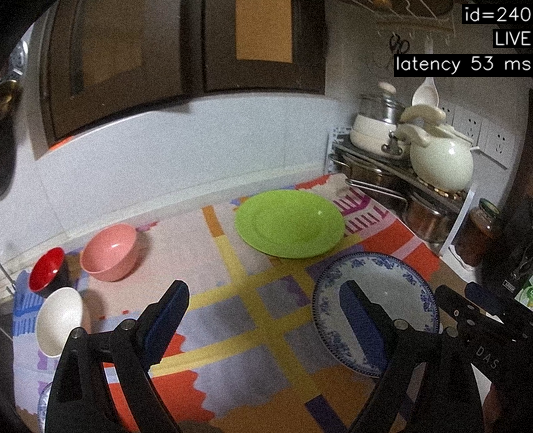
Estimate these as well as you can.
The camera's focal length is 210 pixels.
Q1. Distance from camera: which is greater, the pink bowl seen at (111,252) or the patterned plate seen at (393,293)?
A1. pink bowl

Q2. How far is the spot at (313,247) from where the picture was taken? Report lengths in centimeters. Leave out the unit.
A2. 34.1

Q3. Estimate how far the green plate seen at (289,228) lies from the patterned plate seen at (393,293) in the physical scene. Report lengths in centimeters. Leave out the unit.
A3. 22.8

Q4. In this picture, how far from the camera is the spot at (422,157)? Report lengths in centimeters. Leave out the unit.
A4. 28.5

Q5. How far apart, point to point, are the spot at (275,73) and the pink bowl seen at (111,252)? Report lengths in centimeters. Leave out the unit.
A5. 55.0

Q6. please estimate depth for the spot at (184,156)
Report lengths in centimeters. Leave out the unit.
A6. 37.9

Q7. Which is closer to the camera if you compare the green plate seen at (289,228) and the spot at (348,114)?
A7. green plate seen at (289,228)

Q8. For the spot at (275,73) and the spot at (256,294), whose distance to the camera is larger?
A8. spot at (275,73)

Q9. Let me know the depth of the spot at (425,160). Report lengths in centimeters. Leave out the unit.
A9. 27.9

